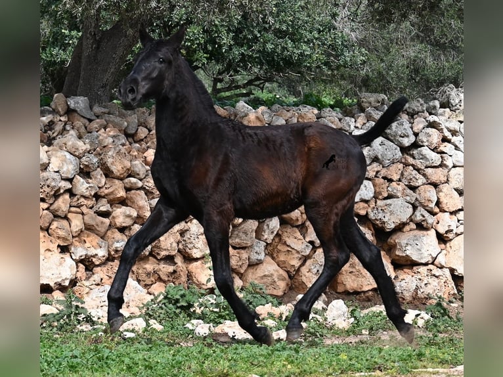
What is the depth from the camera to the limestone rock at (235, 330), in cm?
1223.4
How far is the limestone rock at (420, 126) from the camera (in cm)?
1807.8
